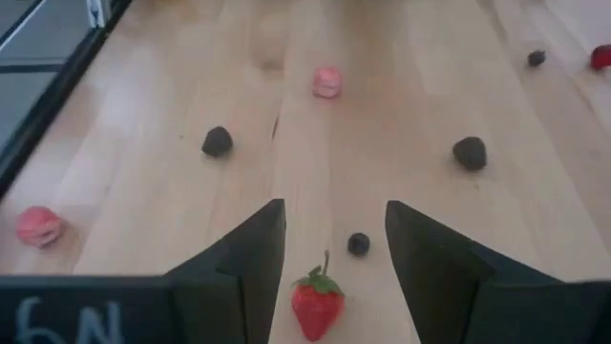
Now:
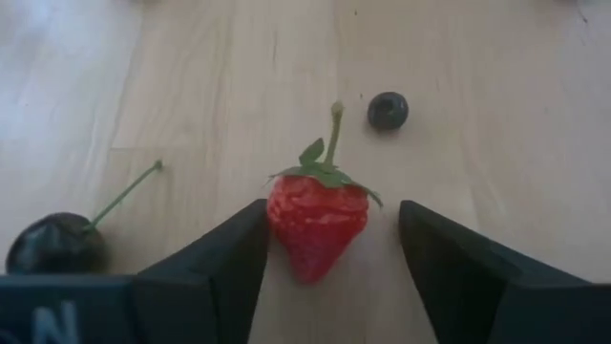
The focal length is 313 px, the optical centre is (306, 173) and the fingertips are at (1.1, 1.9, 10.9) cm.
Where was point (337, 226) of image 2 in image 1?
[324, 313]
